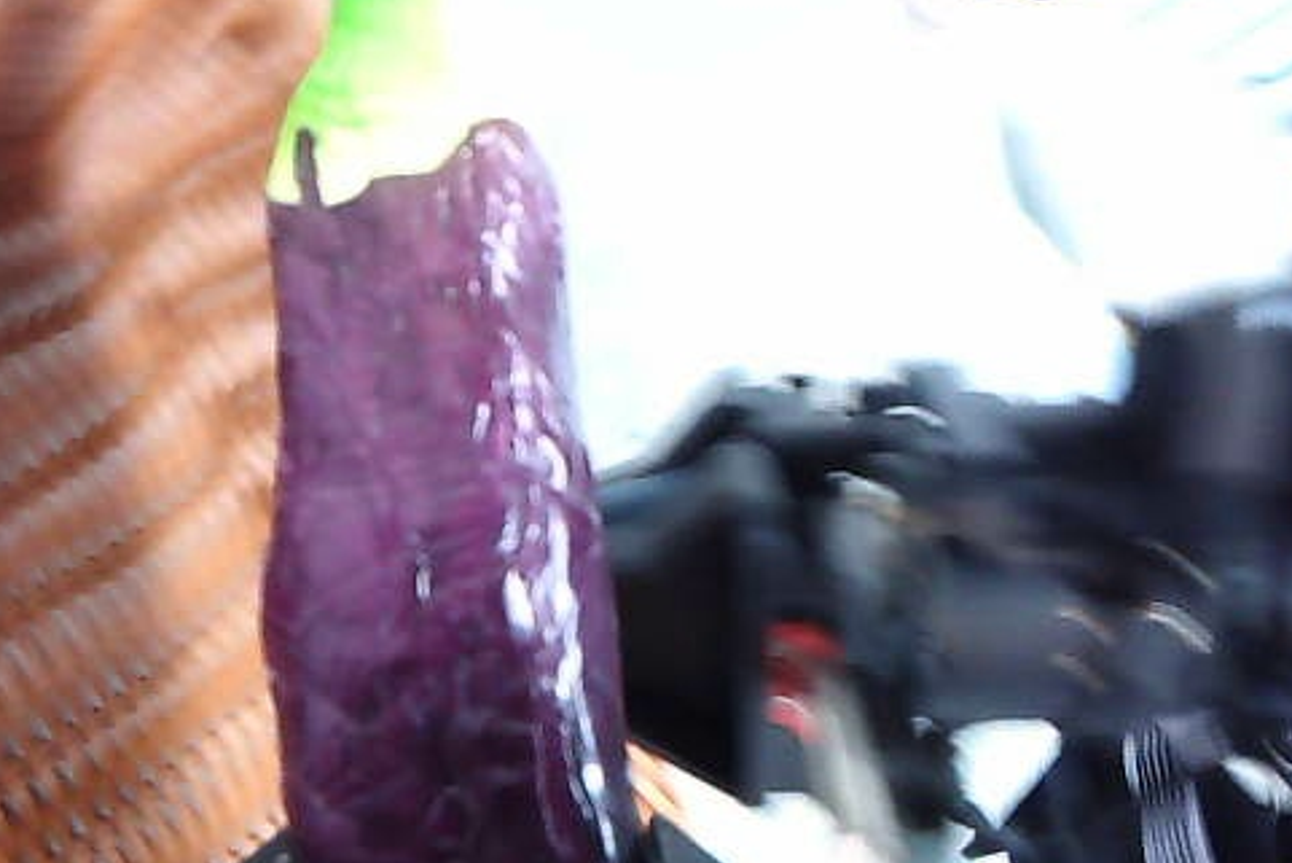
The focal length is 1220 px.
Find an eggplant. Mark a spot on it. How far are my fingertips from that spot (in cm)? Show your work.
Where the fingertips would meet: at (478, 859), depth ~ 13.3 cm
Eggplant: at (447, 746), depth ~ 10.6 cm
Forward = object depth - fingertip depth = 10.6 - 13.3 = -2.7 cm
Right of the fingertips ~ -0.3 cm
Down from the fingertips ~ -1.5 cm
Distance = sqrt(forward**2 + right**2 + down**2) = sqrt((-2.7)**2 + (-0.3)**2 + (-1.5)**2) = 3.1 cm
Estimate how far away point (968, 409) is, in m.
0.26
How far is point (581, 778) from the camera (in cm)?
10.6
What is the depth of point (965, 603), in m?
0.24
